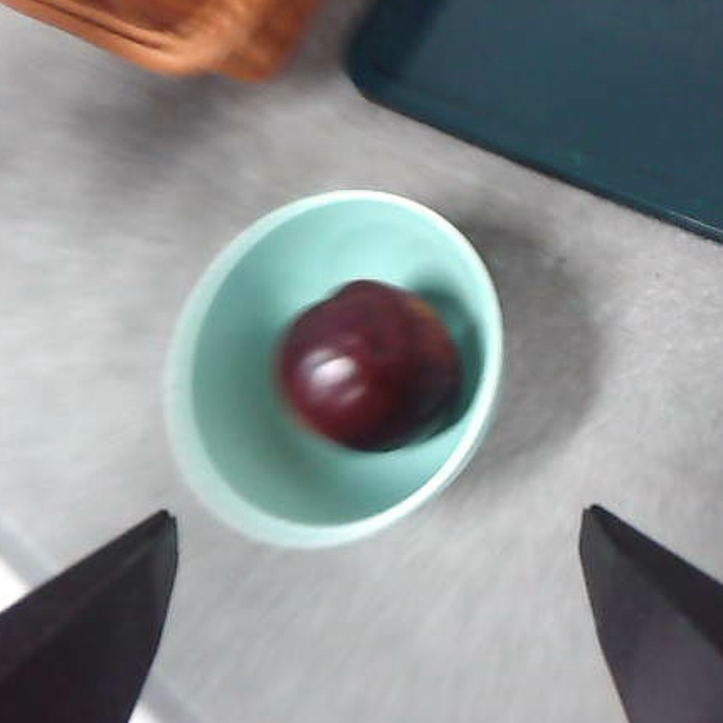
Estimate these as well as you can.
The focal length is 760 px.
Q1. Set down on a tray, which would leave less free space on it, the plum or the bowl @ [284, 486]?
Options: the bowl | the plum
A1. the bowl

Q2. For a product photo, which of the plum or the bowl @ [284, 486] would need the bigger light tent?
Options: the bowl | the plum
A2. the bowl

